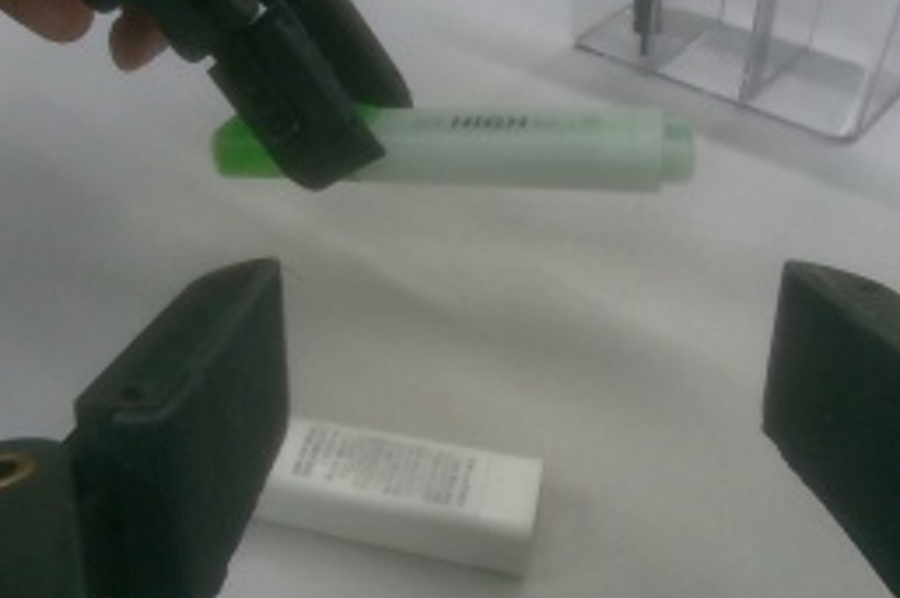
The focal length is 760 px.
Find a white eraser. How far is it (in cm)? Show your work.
Pixel: (428, 498)
Endpoints: (390, 548), (410, 438)
Size in pixels = √((410 - 390)² + (548 - 438)²) = 112 px
True size ≈ 2.4 cm
Depth = focal length · true size / size in pixels = 760 · 2.4 / 112 = 16.3 cm
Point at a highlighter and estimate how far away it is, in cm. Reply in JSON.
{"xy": [523, 148], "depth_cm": 18.2}
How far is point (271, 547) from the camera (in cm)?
17.4
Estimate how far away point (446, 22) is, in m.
0.36
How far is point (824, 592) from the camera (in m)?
0.16
